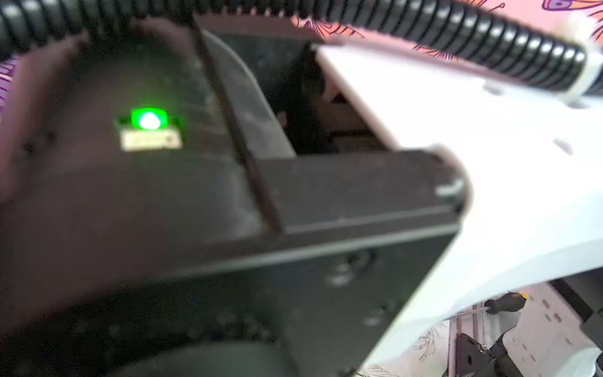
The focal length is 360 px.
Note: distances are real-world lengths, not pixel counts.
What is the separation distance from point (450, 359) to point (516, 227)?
53.9 centimetres

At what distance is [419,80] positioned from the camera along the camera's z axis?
0.250ft

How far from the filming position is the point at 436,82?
3.05 inches

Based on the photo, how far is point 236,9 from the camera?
6.7 centimetres

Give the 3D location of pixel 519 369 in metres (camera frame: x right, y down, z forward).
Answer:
(0.225, 0.178, 0.376)

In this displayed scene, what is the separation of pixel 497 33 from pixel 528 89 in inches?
0.69

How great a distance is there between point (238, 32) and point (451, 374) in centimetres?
55.5

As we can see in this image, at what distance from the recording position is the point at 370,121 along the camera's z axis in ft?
0.219

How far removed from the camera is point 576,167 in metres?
0.074

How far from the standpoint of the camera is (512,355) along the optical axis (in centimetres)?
37.5

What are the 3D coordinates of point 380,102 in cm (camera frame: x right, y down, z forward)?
(1.4, -1.5, 6.9)

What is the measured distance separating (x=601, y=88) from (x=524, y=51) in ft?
0.079

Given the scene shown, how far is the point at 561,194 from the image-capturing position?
0.069 metres

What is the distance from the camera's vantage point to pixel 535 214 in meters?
0.066

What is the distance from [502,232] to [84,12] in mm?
76

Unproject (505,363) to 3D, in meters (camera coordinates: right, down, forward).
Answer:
(0.226, 0.184, 0.402)

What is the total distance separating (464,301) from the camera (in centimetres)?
7.1
